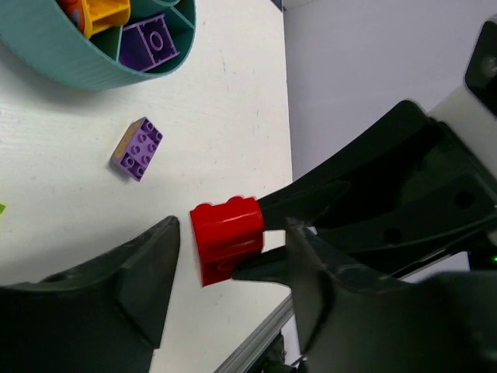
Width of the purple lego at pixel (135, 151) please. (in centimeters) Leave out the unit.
3.4
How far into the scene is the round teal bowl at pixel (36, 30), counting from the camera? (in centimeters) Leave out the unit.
18.8
